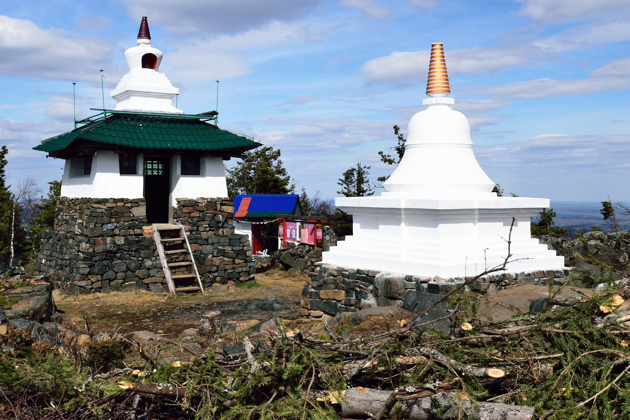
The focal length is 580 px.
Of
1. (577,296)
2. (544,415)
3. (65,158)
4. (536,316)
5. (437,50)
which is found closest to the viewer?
(544,415)

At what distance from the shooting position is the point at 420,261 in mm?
9221

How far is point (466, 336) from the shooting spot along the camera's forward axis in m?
4.49

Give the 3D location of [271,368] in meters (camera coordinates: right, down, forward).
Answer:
(-0.30, 1.08, 3.99)

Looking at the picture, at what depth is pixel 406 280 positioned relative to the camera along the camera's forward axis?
30.1 ft

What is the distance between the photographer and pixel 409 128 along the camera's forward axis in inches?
423

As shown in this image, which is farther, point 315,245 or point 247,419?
point 315,245

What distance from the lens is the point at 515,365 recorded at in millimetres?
4189

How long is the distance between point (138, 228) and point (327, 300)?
8441 mm

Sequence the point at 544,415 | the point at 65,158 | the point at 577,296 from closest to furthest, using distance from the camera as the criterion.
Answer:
the point at 544,415 → the point at 577,296 → the point at 65,158

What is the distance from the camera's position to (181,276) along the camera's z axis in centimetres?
1632

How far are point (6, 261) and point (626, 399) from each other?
30277 mm

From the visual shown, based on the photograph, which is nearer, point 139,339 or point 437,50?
point 139,339

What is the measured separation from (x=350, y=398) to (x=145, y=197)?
16.6 m

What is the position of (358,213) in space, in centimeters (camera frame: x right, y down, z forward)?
(79, 5, 1063)

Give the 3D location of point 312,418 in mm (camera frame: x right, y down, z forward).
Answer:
(-22, 1264, 3575)

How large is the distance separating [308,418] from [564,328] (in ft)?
6.79

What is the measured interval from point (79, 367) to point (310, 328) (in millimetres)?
4379

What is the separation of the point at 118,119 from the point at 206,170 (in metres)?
3.06

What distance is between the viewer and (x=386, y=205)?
32.3ft

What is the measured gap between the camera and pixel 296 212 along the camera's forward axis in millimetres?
21442

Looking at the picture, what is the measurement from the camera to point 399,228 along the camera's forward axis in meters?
9.89

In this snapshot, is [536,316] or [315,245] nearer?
[536,316]
